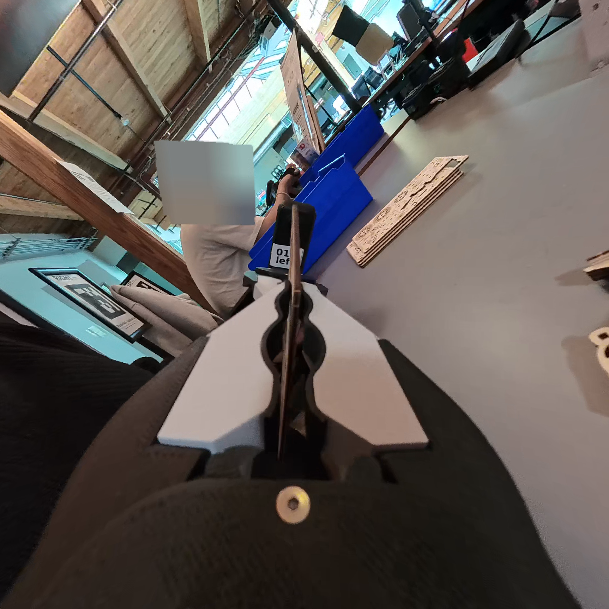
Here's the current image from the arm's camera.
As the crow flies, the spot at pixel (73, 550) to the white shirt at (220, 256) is 1190 mm.
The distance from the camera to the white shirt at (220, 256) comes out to 1170 mm.
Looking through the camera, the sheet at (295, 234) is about 170 mm away.
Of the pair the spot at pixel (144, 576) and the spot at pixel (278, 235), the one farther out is the spot at pixel (278, 235).
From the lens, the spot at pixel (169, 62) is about 4634 mm away.
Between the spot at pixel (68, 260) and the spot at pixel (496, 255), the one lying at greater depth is the spot at pixel (68, 260).
